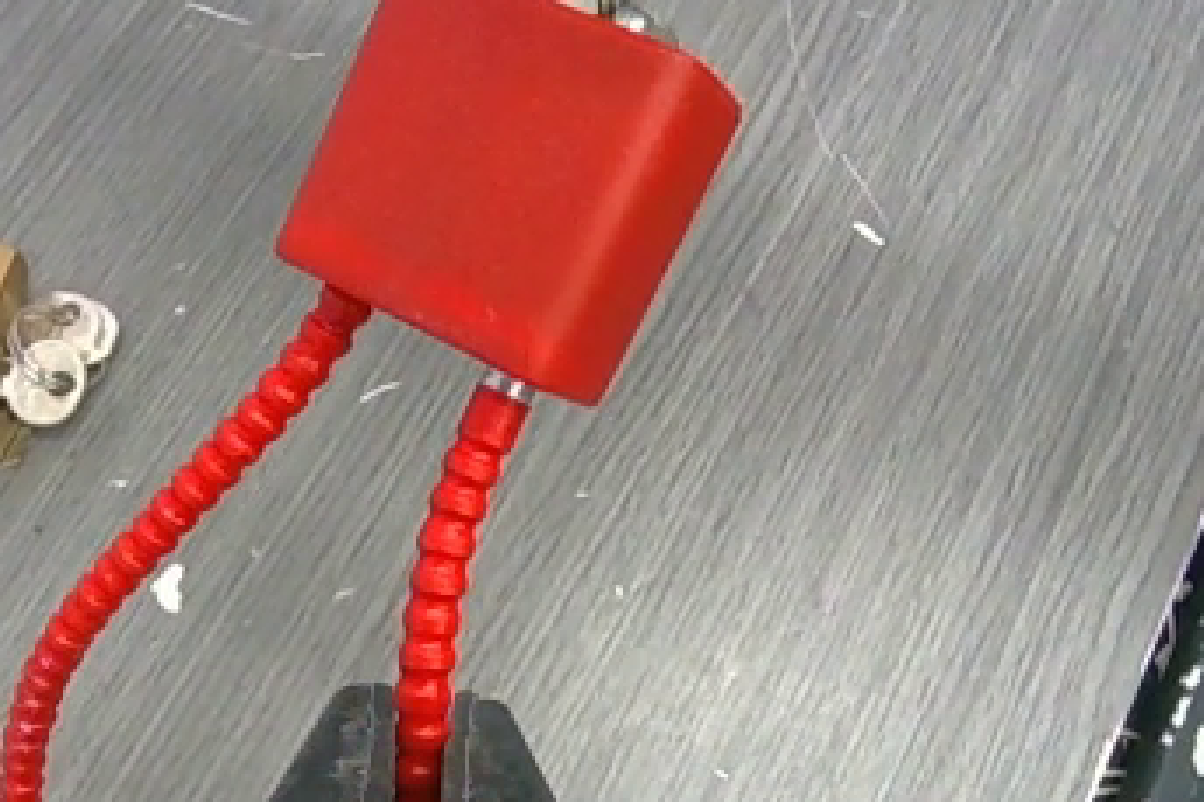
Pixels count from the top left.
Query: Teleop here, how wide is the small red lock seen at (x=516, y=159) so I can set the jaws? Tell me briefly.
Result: Just about 3.3 cm.
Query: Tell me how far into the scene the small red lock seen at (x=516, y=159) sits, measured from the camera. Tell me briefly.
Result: Around 11.7 cm.
